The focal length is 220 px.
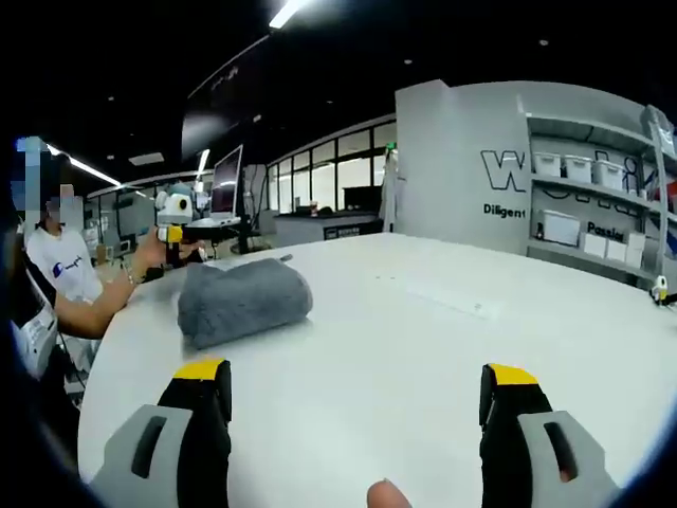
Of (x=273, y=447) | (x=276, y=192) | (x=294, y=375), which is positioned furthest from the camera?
(x=276, y=192)

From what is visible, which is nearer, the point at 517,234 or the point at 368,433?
the point at 368,433

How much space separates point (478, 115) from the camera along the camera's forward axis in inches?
72.90

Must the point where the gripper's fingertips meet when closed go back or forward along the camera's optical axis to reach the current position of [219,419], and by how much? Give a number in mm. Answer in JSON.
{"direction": "back", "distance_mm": 68}

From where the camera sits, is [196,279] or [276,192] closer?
[196,279]

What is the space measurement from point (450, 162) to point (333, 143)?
117.51 inches

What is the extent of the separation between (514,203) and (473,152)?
29.22 inches

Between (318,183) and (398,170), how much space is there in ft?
9.044

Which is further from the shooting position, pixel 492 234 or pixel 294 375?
pixel 492 234

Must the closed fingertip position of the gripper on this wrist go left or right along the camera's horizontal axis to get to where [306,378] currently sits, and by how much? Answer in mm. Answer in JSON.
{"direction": "left", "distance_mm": 54}

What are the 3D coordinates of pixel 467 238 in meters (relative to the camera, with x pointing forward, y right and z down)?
(2.349, 1.360, -0.292)

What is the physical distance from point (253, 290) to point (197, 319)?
3.29 inches

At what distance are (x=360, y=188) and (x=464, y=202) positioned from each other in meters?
2.009

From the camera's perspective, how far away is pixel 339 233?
2462 millimetres

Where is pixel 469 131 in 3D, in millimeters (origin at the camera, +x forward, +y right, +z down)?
(1996, 1378, -1531)

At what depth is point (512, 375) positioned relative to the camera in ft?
0.233

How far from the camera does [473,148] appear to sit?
2036 millimetres

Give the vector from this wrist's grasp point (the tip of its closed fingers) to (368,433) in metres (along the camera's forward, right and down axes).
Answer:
(0.007, 0.003, 0.075)

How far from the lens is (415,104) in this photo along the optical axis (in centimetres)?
226.2

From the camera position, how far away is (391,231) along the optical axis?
8.760ft

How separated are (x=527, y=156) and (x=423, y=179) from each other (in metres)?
1.406

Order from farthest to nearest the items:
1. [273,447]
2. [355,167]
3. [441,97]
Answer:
[355,167]
[441,97]
[273,447]

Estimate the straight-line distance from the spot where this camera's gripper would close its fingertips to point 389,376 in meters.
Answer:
0.096

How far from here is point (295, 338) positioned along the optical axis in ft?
0.875

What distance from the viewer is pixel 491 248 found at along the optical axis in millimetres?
2159

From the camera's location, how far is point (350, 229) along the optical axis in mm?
2548

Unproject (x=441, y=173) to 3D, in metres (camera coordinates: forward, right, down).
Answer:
(2.363, 1.092, -1.084)
